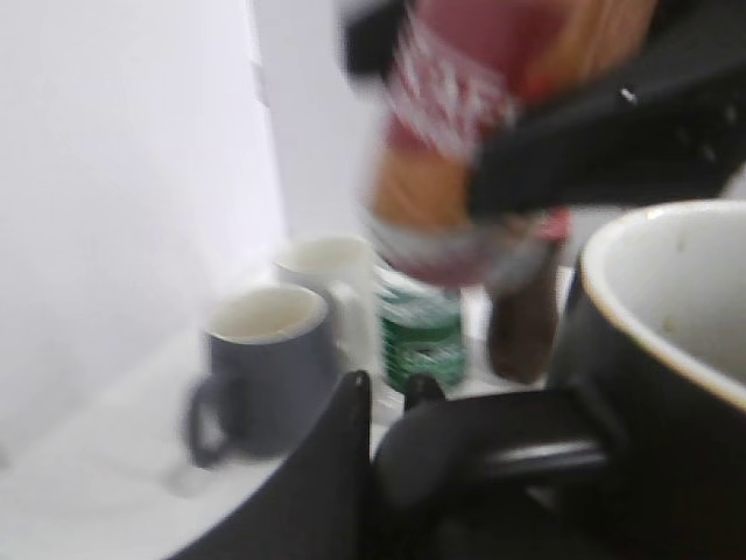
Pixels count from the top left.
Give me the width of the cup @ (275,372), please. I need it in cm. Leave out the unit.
9.3
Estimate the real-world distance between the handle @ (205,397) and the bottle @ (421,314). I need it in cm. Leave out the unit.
13.8
